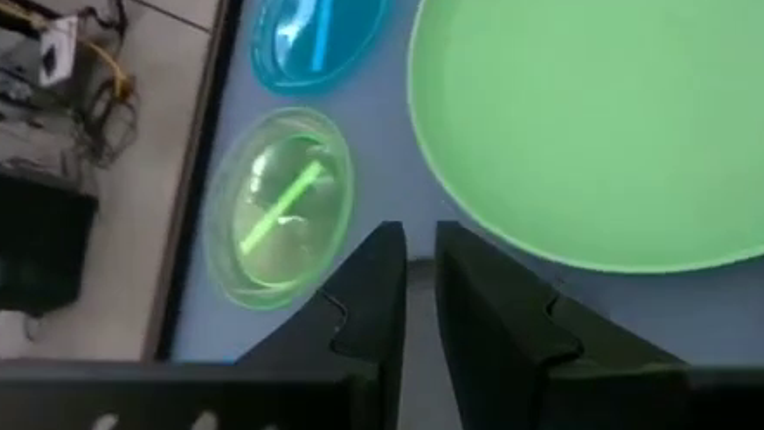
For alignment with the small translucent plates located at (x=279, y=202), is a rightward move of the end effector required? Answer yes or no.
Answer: no
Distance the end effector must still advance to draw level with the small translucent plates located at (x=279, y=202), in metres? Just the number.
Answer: 0.314
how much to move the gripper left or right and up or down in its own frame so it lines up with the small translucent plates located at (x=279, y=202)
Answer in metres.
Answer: left 0.081, then down 0.132
